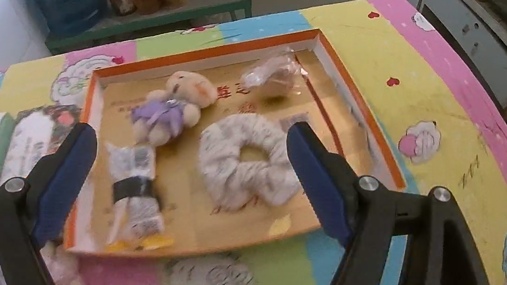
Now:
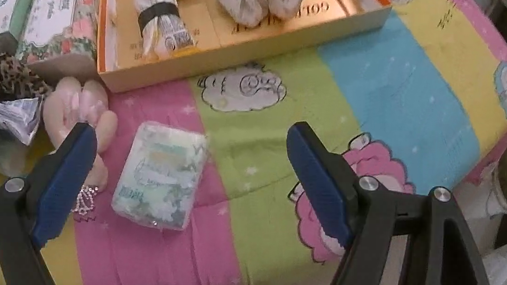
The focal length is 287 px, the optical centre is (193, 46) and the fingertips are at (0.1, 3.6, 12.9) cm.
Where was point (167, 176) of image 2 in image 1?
out of view
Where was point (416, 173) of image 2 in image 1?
out of view
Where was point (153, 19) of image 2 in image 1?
[123, 200]
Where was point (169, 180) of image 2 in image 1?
out of view
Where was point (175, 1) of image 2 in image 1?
[153, 170]
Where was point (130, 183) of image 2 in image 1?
out of view
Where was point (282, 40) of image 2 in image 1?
[262, 241]
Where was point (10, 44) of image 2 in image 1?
out of view
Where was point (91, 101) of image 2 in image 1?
[60, 272]
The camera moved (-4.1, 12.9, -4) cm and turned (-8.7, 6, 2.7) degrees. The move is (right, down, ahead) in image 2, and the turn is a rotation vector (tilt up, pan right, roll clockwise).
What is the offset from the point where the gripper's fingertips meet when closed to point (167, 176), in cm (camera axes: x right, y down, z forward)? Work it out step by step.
Match in image 1: out of view, so can't triangulate
Depth ≈ 18.5 cm
Right of the camera ≈ -1.9 cm
Down from the camera ≈ 9.1 cm
From the fingertips = (right, down, depth) - fingertips = (-1.9, 9.1, 18.5) - (0.1, 3.6, 12.9) = (-2.0, 5.5, 5.6) cm
Would the fingertips close on that exact spot? no
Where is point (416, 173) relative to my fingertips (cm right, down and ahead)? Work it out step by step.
Match in image 1: out of view, so can't triangulate
Depth ≈ 17.0 cm
Right of the camera ≈ 19.0 cm
Down from the camera ≈ 10.8 cm
From the fingertips = (right, down, depth) - fingertips = (19.0, 10.8, 17.0) - (0.1, 3.6, 12.9) = (18.9, 7.2, 4.1) cm
Would the fingertips close on that exact spot? no
